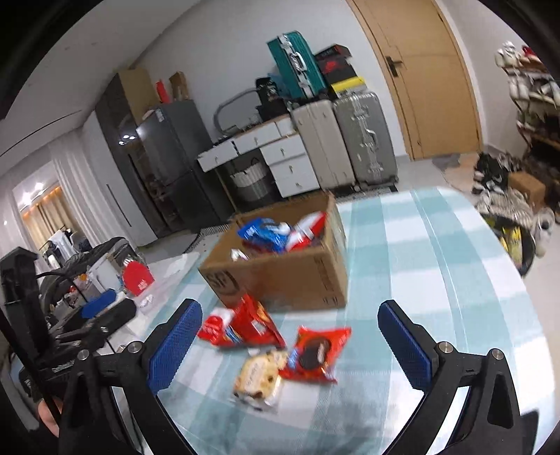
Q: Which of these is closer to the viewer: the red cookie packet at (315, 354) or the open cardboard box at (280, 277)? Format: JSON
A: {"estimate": "red cookie packet"}
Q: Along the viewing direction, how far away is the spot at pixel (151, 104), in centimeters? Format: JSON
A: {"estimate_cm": 172.5}
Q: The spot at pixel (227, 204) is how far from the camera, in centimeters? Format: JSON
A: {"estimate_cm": 220.2}
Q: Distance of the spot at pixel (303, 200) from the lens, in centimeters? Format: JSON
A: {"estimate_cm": 35.2}
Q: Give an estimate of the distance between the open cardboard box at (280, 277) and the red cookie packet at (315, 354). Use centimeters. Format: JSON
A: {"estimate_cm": 9.9}
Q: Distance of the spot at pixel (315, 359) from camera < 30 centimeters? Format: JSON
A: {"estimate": true}
